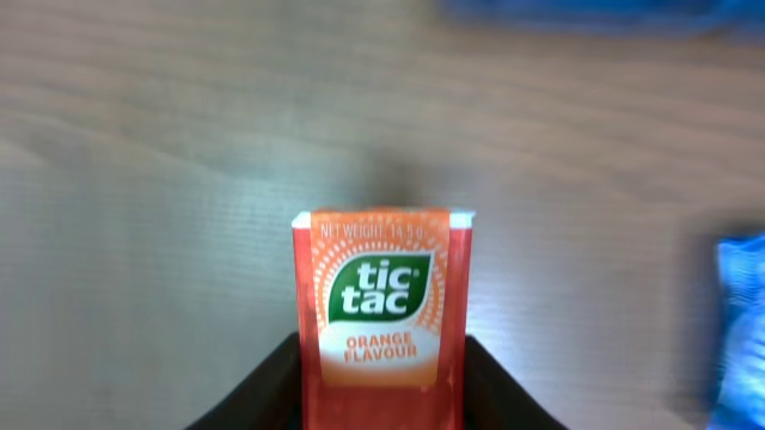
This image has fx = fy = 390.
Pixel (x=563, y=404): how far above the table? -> 0.0 inches.
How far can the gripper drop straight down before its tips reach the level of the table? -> 2.6 inches.
